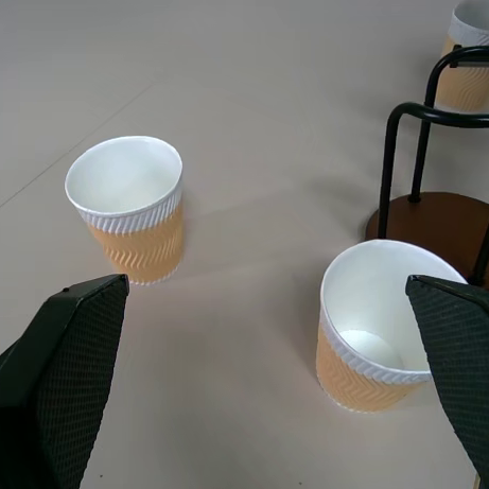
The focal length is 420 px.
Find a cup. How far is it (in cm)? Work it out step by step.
Location: (123, 185)
Edges: (79, 211), (182, 209)
Span in pixels = sqrt((182 - 79)^2 + (211 - 209)^2) = 103 px
True span ≈ 6.5 cm
Depth = focal length * true span / span in pixels = 420 * 6.5 / 103 = 26.5 cm
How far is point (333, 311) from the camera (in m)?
0.24
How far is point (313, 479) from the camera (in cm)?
22.5
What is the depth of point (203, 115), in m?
0.43
